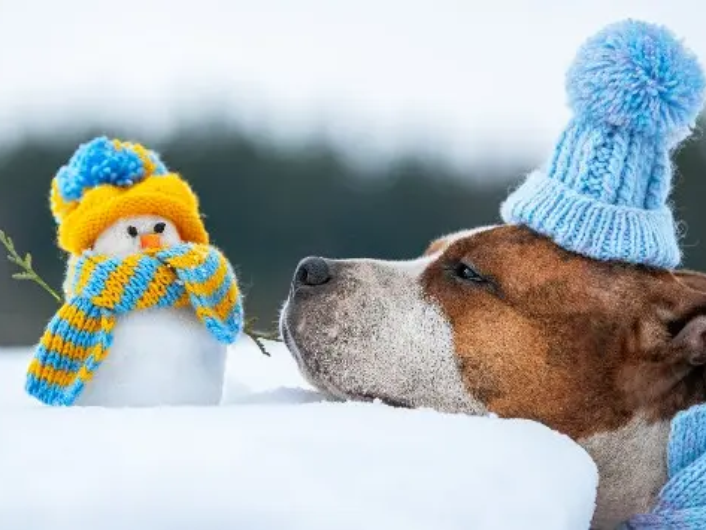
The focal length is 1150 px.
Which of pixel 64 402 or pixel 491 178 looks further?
pixel 491 178

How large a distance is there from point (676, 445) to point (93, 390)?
131 centimetres

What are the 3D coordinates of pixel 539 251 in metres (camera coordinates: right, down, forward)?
(0.43, -0.03, 2.66)

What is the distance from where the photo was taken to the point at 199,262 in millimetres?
2622

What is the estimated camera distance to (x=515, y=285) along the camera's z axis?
8.64ft

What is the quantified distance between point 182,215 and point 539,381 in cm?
95

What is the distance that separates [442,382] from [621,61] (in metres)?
0.82

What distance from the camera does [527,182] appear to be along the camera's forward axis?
9.12 feet

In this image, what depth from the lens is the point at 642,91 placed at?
2540 millimetres

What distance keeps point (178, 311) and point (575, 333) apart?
0.91 m

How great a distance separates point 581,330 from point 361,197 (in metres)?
17.5

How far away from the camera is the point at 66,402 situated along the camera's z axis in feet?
8.28

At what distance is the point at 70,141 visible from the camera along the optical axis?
19212 mm

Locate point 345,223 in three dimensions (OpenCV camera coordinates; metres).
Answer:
(-0.13, -0.74, 20.28)

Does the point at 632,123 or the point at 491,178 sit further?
the point at 491,178

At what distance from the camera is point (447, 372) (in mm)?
2560

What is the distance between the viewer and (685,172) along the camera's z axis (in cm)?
2108

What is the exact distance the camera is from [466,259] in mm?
2701

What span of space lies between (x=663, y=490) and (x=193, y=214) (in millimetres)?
1284

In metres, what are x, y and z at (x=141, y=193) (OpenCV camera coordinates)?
(-0.50, -0.17, 2.73)

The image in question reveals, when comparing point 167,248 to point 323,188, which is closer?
point 167,248
